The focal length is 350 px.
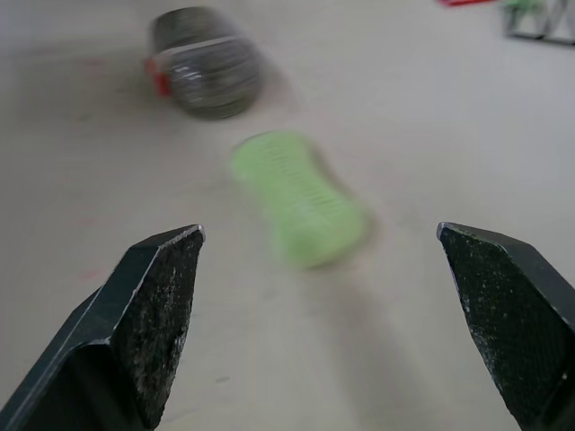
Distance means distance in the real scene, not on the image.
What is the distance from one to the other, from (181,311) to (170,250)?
16 mm

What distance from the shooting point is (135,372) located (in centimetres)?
6.1

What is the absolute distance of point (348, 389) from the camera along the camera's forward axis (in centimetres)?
14.4

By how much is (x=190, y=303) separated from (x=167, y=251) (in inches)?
0.86

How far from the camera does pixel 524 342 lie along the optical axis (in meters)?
0.066

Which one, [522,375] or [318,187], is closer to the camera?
[522,375]

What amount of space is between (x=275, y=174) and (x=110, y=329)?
0.148m

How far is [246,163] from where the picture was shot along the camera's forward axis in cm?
20.9

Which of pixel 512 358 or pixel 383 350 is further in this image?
pixel 383 350

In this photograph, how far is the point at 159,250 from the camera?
0.240 feet

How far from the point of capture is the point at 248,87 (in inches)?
10.08

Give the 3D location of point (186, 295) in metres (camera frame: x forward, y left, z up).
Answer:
(0.088, 0.026, -0.020)

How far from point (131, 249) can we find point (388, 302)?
0.433 ft

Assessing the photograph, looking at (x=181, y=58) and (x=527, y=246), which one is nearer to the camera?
(x=527, y=246)

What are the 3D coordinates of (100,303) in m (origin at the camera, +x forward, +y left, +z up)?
(0.061, 0.033, -0.015)

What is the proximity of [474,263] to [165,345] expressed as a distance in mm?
74

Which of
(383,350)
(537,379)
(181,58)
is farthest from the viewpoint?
(181,58)

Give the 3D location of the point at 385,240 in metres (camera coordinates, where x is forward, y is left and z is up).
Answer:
(0.197, -0.054, -0.013)

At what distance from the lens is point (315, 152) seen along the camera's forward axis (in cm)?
24.1

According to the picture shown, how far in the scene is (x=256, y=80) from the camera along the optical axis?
26.3 centimetres

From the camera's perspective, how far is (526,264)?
0.226 feet

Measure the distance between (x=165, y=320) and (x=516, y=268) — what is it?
0.237 ft

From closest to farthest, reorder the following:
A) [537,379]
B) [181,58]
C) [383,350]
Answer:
[537,379] → [383,350] → [181,58]
